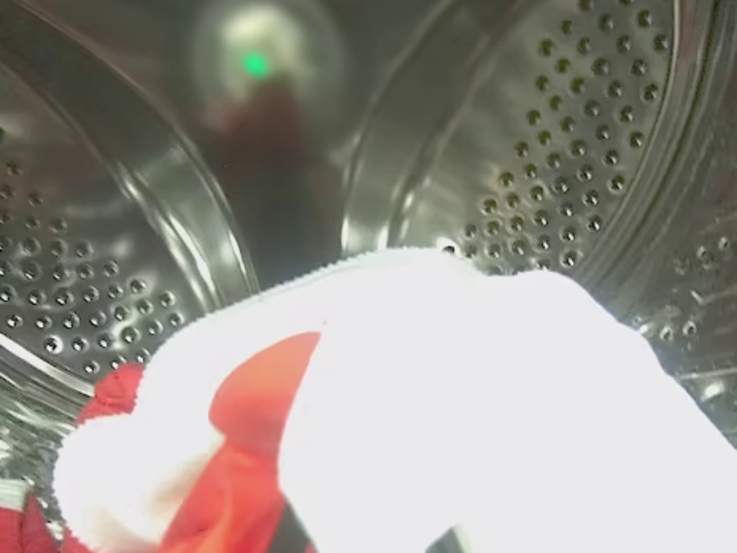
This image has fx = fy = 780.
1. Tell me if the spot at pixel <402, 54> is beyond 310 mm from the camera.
yes
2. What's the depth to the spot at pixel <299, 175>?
452 mm
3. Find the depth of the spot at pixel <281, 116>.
443 mm
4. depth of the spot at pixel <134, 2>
429 mm
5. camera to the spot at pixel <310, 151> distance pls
447 mm
